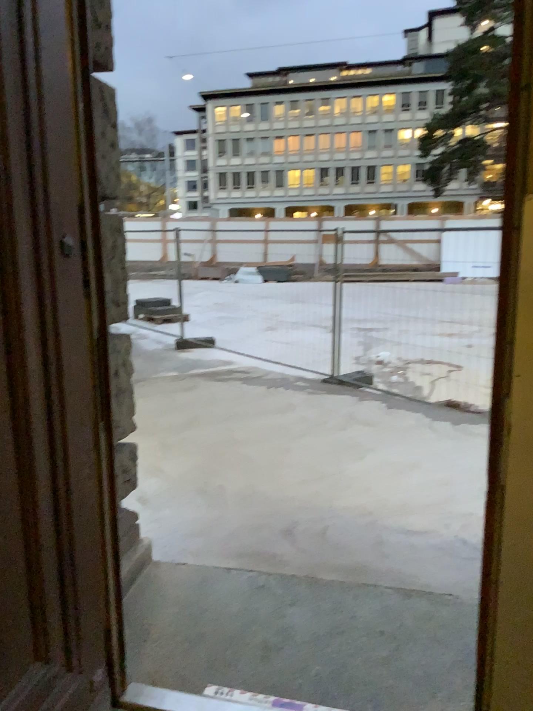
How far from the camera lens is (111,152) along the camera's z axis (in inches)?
90.0

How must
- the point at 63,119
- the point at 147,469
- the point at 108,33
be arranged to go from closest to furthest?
1. the point at 63,119
2. the point at 108,33
3. the point at 147,469

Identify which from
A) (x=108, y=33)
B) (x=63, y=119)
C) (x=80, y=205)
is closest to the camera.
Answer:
(x=63, y=119)

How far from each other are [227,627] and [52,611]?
3.21 feet

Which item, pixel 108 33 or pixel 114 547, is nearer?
pixel 114 547

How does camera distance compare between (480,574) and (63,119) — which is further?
(480,574)

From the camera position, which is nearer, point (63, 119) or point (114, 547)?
point (63, 119)

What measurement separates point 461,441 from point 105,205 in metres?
3.48

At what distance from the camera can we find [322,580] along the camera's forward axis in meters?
2.59

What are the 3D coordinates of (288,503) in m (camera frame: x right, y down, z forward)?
(0.14, 0.92, 3.50)

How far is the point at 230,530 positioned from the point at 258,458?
1.26 metres

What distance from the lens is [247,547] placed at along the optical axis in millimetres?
2902

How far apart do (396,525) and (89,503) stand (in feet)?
6.54

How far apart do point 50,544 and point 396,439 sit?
3.67m

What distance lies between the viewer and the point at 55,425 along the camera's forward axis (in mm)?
1472

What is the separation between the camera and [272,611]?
93.3 inches

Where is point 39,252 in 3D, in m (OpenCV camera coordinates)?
(-0.53, -0.22, 1.37)

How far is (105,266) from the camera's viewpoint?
7.18 ft

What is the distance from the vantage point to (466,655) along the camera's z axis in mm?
2094

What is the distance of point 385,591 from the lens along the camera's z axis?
2.51m

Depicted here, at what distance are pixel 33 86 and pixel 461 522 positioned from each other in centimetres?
288

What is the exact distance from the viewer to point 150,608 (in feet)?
7.83

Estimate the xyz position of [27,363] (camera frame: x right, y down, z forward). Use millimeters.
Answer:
(-539, 37, 1338)
